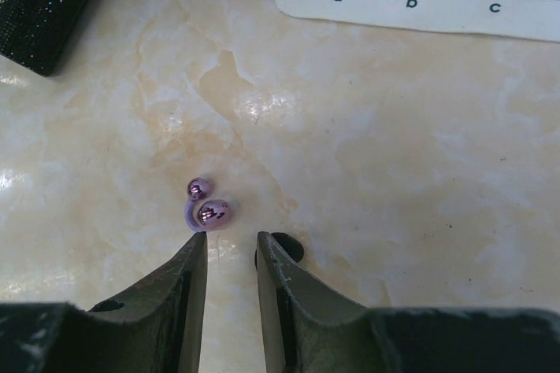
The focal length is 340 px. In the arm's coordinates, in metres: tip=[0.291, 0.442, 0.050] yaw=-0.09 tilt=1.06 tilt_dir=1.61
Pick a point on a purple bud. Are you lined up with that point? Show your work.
Purple bud: pixel (211, 212)
Going straight down, the gripper lands at: (247, 240)
Error right in the image ~ -0.015 m
Error up in the image ~ 0.014 m
Image right, in the arm's axes = (cos(yaw), sin(yaw)) = (cos(-0.09), sin(-0.09)) = (0.996, -0.090)
Image up, in the arm's axes = (-sin(yaw), cos(yaw)) = (0.090, 0.996)
Move = error right * image right + error up * image up = -0.015 * (0.996, -0.090) + 0.014 * (0.090, 0.996) = (-0.014, 0.015) m
Goal = tip + move = (0.291, 0.442) + (-0.014, 0.015) = (0.277, 0.457) m
Length of the move = sqrt((-0.014)**2 + 0.015**2) = 0.021 m
Lined up (within 0.02 m)? 0.021 >= 0.02, so no
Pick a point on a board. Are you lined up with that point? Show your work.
Board: pixel (458, 20)
Going straight down, the gripper lands at: (247, 240)
Error right in the image ~ 0.110 m
Error up in the image ~ 0.107 m
Image right, in the arm's axes = (cos(yaw), sin(yaw)) = (cos(-0.09), sin(-0.09)) = (0.996, -0.090)
Image up, in the arm's axes = (-sin(yaw), cos(yaw)) = (0.090, 0.996)
Move = error right * image right + error up * image up = 0.110 * (0.996, -0.090) + 0.107 * (0.090, 0.996) = (0.119, 0.097) m
Goal = tip + move = (0.291, 0.442) + (0.119, 0.097) = (0.410, 0.539) m
Length of the move = sqrt(0.119**2 + 0.097**2) = 0.154 m
Lined up (within 0.02 m)? 0.154 >= 0.02, so no
